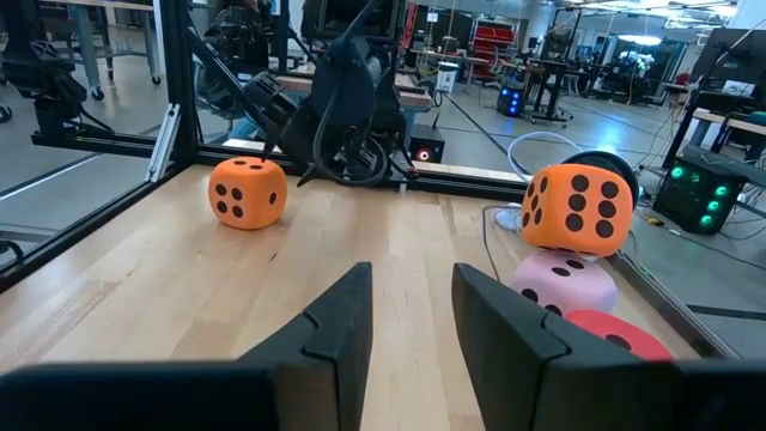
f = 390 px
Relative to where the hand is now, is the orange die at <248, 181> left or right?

Left.

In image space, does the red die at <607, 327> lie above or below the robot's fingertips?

Below.

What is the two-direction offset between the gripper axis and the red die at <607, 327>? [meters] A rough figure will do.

Right by 0.16 meters / down by 0.13 meters.

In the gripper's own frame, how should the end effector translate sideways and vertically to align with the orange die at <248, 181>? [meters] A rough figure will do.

Left by 0.18 meters / down by 0.08 meters.

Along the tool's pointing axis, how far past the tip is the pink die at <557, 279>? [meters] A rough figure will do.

0.21 meters.

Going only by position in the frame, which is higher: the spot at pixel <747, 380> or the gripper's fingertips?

The gripper's fingertips.

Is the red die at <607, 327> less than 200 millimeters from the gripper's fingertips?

No.

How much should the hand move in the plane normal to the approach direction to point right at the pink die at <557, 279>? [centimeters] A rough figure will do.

Right by 15 centimeters / down by 12 centimeters.

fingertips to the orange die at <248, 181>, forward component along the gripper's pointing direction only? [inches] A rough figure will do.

15 inches.

